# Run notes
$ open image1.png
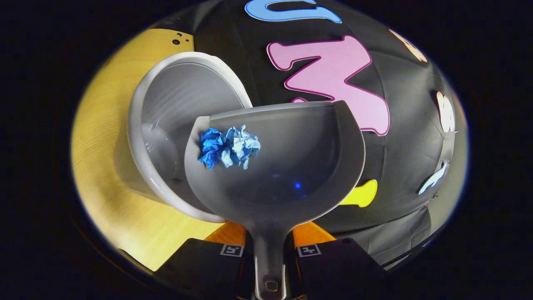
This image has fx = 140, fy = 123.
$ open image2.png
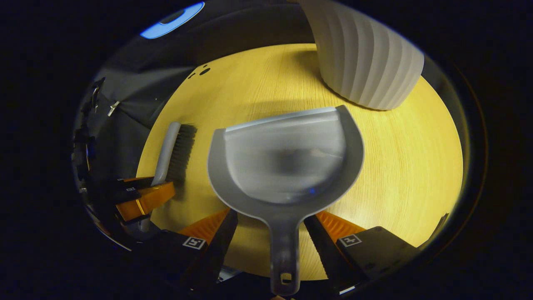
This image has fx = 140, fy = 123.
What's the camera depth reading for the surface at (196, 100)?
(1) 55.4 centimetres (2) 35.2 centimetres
2
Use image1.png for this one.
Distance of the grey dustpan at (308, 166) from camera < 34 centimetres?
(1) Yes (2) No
1
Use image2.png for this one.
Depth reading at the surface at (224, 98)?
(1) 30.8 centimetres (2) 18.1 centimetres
1
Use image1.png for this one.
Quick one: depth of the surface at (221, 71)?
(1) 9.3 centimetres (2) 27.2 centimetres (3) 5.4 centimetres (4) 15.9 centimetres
4
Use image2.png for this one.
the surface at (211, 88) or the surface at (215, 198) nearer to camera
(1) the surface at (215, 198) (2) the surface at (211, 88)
1
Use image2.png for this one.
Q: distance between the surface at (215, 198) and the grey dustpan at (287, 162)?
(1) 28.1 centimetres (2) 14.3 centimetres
2
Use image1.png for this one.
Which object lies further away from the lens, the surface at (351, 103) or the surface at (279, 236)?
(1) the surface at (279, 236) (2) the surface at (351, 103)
2
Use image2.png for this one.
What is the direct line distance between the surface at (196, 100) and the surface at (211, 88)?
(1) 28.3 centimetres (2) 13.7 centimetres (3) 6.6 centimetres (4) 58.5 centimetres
3
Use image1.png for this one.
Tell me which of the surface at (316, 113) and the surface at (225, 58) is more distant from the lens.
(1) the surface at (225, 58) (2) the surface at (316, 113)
1
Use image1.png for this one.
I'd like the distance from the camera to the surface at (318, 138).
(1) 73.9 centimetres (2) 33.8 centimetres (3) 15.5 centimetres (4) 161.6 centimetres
3
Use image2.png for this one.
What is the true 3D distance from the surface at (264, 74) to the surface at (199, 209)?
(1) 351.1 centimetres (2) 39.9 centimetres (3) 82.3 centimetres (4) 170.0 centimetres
2
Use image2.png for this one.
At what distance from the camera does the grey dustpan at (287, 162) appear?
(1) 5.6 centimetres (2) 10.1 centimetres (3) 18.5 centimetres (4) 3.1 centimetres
3
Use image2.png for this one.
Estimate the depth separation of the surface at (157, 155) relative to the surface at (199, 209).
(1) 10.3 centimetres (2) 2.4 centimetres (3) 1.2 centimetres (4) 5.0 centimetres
1
